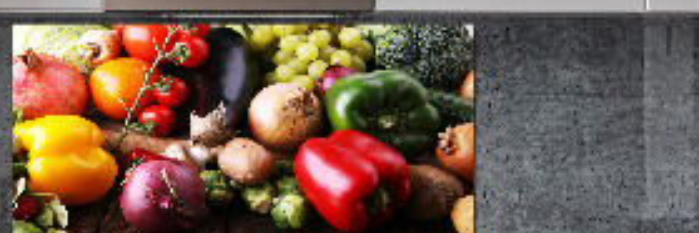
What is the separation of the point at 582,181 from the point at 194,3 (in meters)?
0.92

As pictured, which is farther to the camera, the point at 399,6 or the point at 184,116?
the point at 184,116

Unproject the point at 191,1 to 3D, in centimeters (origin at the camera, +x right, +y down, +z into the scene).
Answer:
(-28, -20, 224)

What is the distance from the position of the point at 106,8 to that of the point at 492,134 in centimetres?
86

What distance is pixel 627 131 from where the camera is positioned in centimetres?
262

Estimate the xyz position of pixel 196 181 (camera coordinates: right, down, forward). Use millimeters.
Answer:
(-319, 136, 2645)

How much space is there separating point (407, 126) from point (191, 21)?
1.63 ft

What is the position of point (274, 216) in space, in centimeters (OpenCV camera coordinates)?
(-16, 21, 264)

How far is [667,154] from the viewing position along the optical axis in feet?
8.61

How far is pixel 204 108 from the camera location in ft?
8.74

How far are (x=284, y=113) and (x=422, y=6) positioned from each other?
50 cm

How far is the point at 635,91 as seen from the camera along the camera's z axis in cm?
262

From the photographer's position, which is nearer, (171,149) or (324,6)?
(324,6)

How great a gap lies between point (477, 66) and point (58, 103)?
879 mm

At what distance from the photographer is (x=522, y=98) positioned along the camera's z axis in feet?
8.62

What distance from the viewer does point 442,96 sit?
8.67ft

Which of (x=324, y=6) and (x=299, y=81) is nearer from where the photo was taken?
(x=324, y=6)

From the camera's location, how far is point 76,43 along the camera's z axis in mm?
2673

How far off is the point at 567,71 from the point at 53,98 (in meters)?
1.07

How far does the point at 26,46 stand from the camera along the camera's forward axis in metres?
2.66

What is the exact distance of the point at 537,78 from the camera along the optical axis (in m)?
2.62
